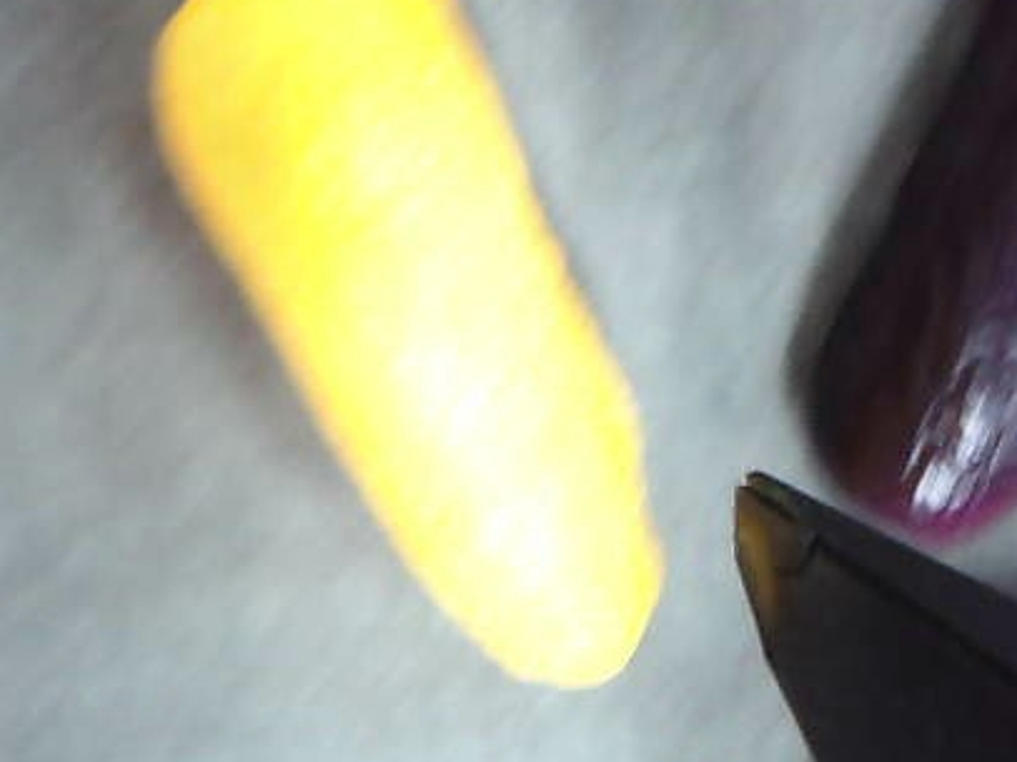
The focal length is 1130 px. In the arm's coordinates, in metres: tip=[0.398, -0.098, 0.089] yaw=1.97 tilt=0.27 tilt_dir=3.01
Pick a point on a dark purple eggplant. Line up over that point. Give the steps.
Dark purple eggplant: pixel (980, 329)
Where the gripper would land: (311, 410)
Gap right in the image ≈ 0.112 m
Gap up in the image ≈ 0.011 m
Image right, in the arm's axes = (cos(yaw), sin(yaw)) = (cos(1.97), sin(1.97)) = (-0.389, 0.921)
Image up, in the arm's axes = (-sin(yaw), cos(yaw)) = (-0.921, -0.389)
Move = gap right × image right + gap up × image up = 0.112 × (-0.389, 0.921) + 0.011 × (-0.921, -0.389) = (-0.054, 0.099) m
New position = tip + move = (0.398, -0.098) + (-0.054, 0.099) = (0.344, 0.001) m
Length of the move = √((-0.054)² + 0.099²) = 0.113 m
Lined up before moving (within 0.02 m)? 0.113 ≥ 0.02, so no
